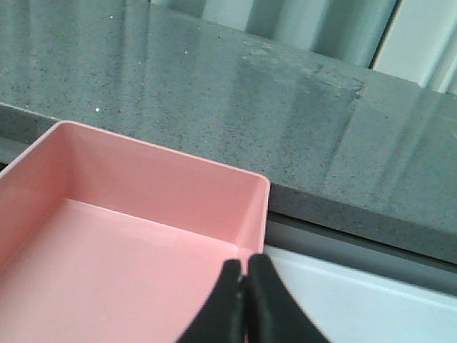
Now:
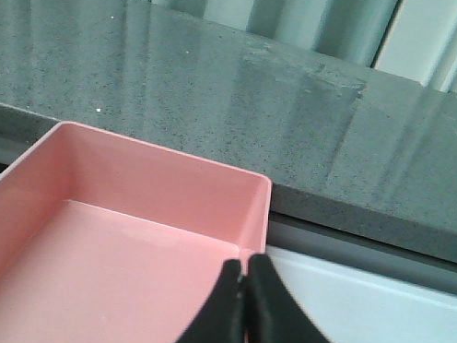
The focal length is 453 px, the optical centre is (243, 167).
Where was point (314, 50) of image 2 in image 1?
[313, 51]
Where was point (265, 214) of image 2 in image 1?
[264, 214]
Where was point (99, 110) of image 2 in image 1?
[97, 109]
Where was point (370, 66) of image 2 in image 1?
[369, 67]
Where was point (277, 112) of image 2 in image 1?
[276, 113]
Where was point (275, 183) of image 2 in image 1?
[273, 182]
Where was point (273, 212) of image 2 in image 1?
[271, 212]
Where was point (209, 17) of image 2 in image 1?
[208, 18]
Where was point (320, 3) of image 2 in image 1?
[318, 3]
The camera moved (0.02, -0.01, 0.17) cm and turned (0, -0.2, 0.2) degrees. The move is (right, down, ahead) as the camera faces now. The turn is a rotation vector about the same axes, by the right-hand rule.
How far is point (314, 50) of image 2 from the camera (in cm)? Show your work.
Same point in image 1: (313, 51)
Lens distortion: small
Without the rotation = (313, 51) rotated by (0, 0.2, -0.2) degrees = (314, 51)
Shift in y = 51 - 50 = 1 px, too small to triangulate
Depth by eye ≈ 110.1 cm
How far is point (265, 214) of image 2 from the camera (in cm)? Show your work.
Same point in image 1: (264, 214)
Lens distortion: small
Without the rotation = (264, 214) rotated by (0, 0.2, -0.2) degrees = (266, 214)
Shift in x = 266 - 265 = 1 px, too small to triangulate
Depth by eye ≈ 45.9 cm
